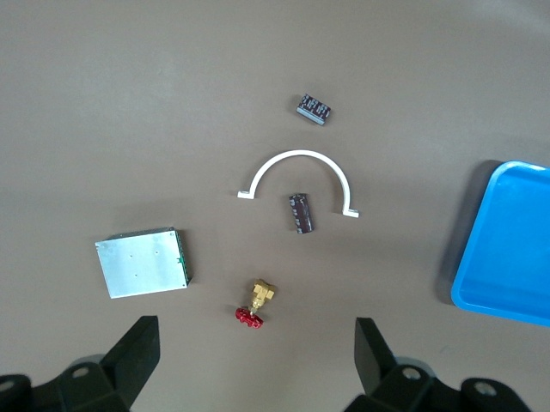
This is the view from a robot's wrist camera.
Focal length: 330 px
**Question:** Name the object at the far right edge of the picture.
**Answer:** a blue plastic tray

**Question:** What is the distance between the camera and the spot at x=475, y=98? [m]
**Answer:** 0.532 meters.

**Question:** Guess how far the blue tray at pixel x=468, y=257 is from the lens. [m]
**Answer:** 0.550 meters.

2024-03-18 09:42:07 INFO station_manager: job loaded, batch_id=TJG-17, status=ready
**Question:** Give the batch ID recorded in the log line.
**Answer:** The batch ID is TJG-17.

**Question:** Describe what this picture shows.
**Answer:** A gray surface seen from above holds a white arched handle, two dark cylindrical capacitors, a silver metal box, a brass valve with a red knob and a blue tray, with black gripper fingers at the bottom edge.

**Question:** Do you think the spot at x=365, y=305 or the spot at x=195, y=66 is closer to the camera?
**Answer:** The spot at x=195, y=66.

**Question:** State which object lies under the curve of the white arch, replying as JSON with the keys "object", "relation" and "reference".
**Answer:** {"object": "dark cylindrical capacitor", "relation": "under", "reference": "white arch"}

